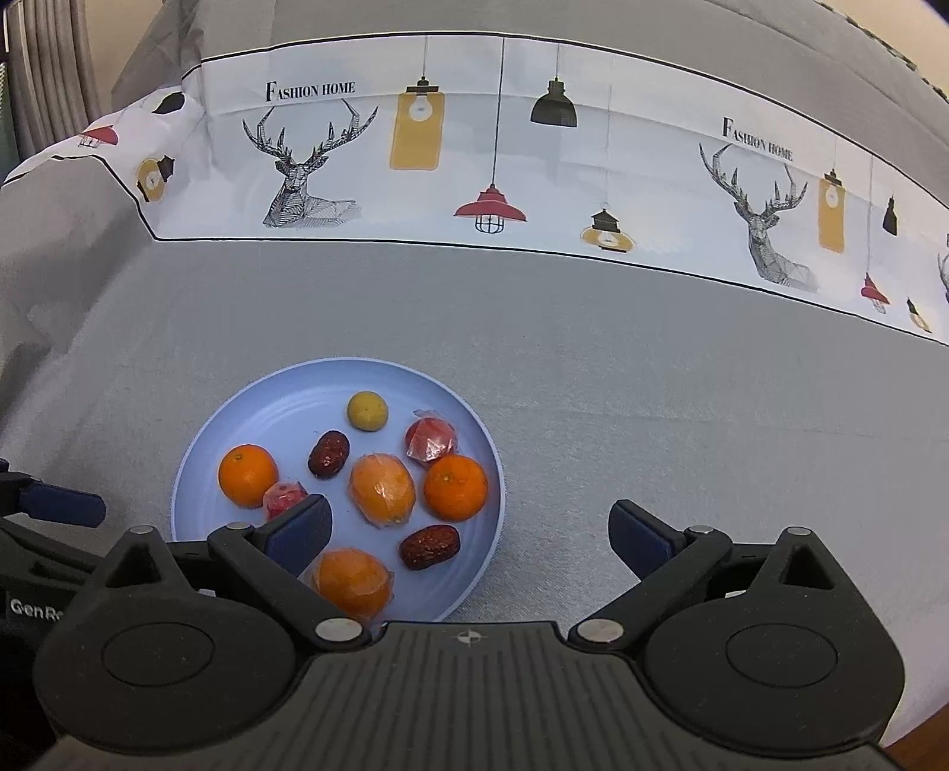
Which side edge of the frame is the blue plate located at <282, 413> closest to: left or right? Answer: left
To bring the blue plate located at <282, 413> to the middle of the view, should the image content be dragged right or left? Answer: right
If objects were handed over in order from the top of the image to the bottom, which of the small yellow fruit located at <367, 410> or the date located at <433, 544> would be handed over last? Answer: the date
